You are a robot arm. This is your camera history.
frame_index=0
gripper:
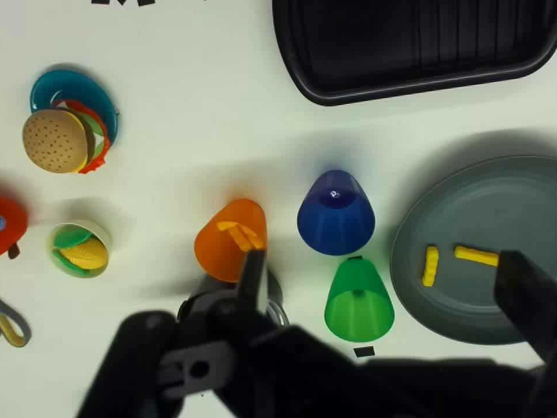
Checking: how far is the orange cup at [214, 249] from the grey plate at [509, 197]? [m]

Approximately 0.337 metres

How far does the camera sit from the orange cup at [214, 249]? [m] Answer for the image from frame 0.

Approximately 0.487 metres

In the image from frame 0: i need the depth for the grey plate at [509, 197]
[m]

Approximately 0.466 metres

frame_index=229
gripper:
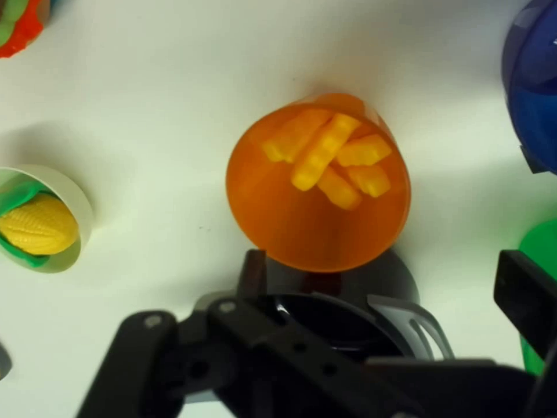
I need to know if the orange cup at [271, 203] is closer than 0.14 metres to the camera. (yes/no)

No

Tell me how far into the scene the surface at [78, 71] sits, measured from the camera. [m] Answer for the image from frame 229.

Approximately 0.269 metres

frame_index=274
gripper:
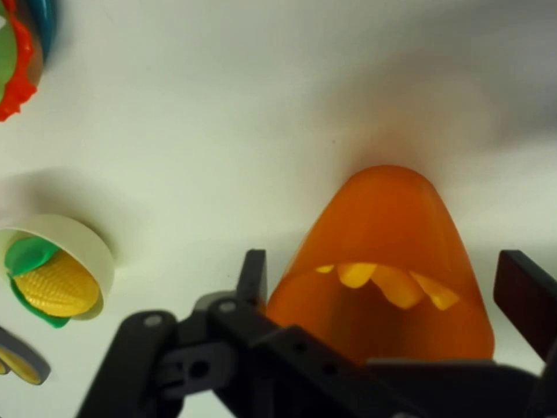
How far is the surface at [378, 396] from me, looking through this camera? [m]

Approximately 0.074 metres

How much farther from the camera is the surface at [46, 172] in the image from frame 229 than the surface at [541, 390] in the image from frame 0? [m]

0.214 metres

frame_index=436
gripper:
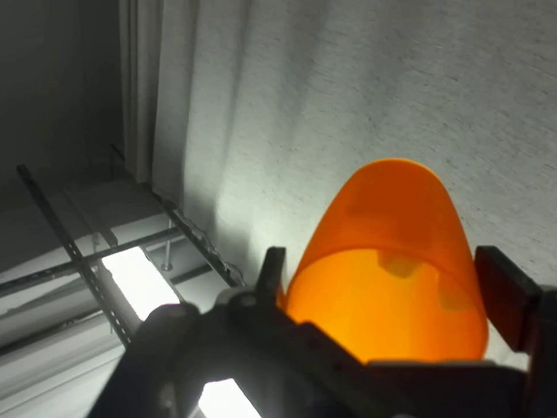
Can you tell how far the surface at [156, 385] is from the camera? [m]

Approximately 0.087 metres

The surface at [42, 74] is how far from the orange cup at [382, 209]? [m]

Approximately 2.877 metres

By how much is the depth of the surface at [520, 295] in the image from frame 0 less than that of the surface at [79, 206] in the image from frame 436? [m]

2.883 metres

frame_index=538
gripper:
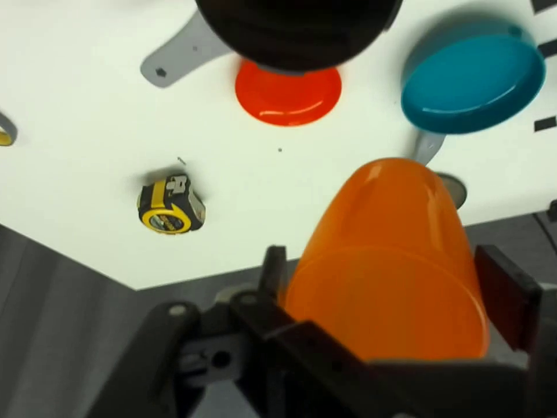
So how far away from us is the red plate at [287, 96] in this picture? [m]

Approximately 0.401 metres

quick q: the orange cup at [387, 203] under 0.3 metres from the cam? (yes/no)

Yes

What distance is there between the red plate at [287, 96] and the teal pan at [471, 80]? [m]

Approximately 0.167 metres

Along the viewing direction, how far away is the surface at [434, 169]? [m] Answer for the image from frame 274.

Approximately 0.192 metres

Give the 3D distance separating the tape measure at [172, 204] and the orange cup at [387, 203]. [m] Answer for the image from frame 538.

Approximately 0.378 metres

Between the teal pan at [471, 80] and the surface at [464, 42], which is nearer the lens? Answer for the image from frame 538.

The surface at [464, 42]

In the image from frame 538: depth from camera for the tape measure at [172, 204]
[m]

Approximately 0.499 metres

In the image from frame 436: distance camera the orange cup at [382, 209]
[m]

Approximately 0.154 metres

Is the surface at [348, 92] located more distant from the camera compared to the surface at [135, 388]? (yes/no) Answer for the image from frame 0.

Yes

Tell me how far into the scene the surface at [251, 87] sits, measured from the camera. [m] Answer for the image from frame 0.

Approximately 0.452 metres

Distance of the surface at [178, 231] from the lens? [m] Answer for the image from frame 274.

Approximately 0.268 metres

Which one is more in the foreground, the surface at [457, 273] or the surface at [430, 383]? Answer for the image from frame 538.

The surface at [430, 383]

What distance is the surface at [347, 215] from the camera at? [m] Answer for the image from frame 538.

Approximately 0.160 metres

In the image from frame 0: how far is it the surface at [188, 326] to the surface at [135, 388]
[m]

Approximately 0.030 metres

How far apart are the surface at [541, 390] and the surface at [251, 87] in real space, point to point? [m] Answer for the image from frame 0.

Approximately 0.418 metres

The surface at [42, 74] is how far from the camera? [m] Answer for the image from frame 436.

Approximately 2.538 metres

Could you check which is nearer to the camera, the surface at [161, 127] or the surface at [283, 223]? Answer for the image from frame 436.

The surface at [283, 223]

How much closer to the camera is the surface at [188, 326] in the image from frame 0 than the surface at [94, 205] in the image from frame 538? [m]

0.482 metres

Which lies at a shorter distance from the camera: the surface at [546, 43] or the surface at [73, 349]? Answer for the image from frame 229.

The surface at [546, 43]

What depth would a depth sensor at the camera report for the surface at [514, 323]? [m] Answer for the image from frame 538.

Approximately 0.130 metres

